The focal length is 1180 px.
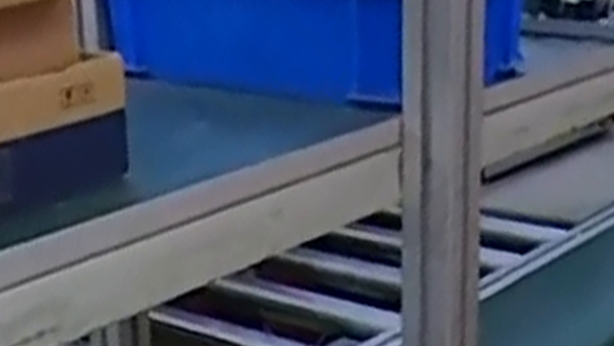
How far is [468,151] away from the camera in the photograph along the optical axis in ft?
2.641

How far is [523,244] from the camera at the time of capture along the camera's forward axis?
1948 millimetres

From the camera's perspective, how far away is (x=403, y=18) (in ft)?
2.592

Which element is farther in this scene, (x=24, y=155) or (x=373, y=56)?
(x=373, y=56)

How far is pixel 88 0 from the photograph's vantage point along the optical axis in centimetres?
99.2

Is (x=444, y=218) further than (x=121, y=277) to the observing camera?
Yes

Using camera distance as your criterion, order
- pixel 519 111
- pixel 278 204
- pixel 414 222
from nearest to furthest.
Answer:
pixel 278 204 → pixel 414 222 → pixel 519 111

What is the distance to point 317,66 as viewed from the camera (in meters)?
0.853

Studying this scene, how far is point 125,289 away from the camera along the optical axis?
1.991 ft

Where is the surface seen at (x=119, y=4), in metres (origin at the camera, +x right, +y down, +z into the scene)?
(-0.152, -0.137, 0.960)

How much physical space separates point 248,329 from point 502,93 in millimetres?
632

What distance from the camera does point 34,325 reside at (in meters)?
0.569

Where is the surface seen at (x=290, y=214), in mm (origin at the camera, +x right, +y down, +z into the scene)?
(-10, 25, 716)

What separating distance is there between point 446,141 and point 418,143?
0.018m

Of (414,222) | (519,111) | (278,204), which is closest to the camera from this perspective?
(278,204)

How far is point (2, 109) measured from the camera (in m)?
0.589

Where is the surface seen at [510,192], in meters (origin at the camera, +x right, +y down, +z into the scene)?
(0.380, 0.037, 2.211)

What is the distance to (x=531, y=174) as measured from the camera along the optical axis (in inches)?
87.66

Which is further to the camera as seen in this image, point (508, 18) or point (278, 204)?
point (508, 18)

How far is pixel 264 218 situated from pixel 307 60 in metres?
0.189

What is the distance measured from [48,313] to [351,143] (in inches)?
11.11

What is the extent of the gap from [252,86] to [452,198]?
201mm

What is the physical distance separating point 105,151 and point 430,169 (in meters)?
0.236
